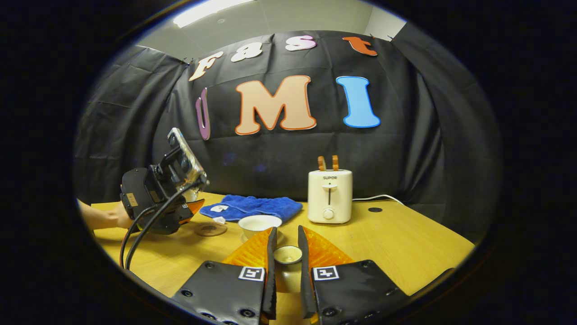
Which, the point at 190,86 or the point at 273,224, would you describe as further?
the point at 190,86

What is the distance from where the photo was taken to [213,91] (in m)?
0.66

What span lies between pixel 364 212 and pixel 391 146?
0.34 m

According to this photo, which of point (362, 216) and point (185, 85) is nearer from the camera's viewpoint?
point (362, 216)

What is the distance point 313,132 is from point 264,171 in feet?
0.96

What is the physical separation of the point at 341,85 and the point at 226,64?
745 millimetres

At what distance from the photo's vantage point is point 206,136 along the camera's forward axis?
668 mm

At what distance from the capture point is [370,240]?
0.25 metres

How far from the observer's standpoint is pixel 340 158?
56.8 centimetres

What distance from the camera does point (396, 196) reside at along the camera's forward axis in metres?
0.51

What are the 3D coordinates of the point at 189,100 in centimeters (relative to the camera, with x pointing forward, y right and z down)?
(71.7, -70.5, -52.7)

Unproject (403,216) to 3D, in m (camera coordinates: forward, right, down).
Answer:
(0.332, 0.371, 0.185)

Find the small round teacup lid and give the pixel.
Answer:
[288, 255]

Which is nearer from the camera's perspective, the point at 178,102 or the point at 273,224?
the point at 273,224

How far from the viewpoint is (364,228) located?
0.32m

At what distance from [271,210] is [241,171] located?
13.43 inches

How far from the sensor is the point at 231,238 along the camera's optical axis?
0.28 meters

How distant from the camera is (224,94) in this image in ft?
2.09
